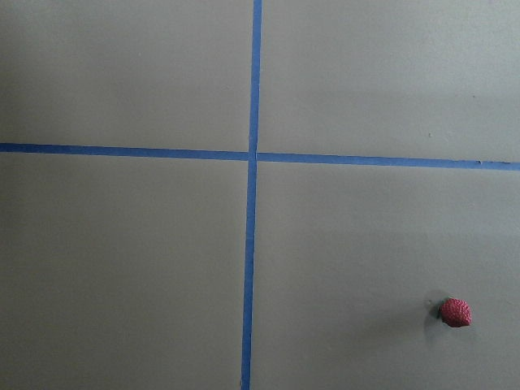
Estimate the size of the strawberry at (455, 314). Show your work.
Physical size ≈ 3.0 cm
Opposite edges: (455, 298), (455, 327)
Apparent size = 327 - 298 = 29 px
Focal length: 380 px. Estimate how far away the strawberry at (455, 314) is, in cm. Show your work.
Depth = focal length · physical size / apparent size = 380 · 3.0 / 29 = 39.3 cm
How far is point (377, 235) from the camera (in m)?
0.433
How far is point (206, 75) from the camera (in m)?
0.436
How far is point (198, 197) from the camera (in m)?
0.428
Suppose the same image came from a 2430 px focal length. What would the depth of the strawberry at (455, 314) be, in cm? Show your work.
Depth = focal length · physical size / apparent size = 2430 · 3.0 / 29 = 251.4 cm
